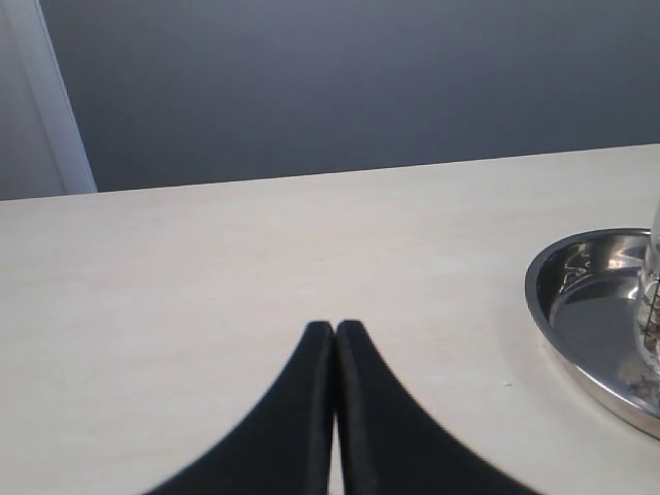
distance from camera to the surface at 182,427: 14 inches
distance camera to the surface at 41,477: 12 inches
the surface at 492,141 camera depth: 41 inches
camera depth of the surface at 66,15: 36 inches
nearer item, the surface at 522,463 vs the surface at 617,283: the surface at 522,463
